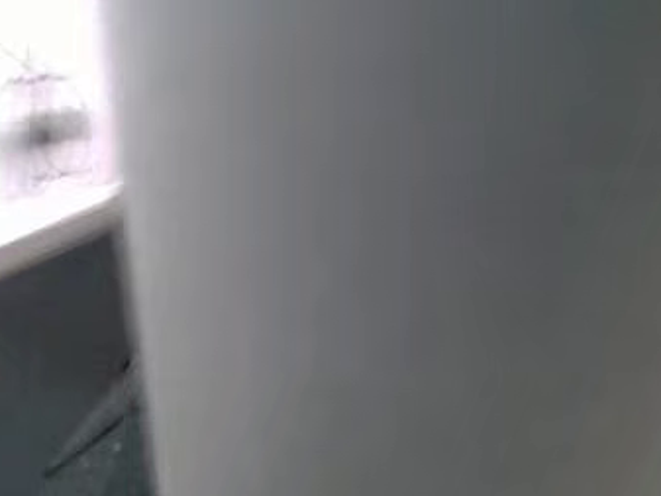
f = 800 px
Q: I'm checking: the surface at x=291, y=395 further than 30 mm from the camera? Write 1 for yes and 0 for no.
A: 1
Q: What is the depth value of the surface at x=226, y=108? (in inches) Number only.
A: 1.8
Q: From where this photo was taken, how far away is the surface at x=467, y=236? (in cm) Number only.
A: 4.4
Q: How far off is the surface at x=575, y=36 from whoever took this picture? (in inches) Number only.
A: 1.5
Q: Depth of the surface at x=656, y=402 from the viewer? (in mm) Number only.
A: 48
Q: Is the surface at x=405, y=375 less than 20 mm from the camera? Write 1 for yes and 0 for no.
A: 0
